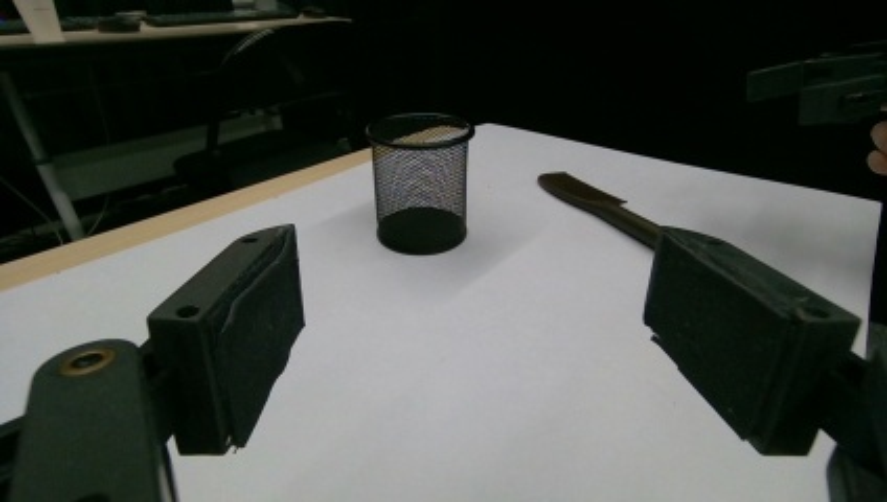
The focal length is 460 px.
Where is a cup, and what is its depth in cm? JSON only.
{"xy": [404, 220], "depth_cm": 37.8}
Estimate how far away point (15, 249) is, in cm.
157.0
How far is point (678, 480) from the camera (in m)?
0.217
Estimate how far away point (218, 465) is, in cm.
22.4
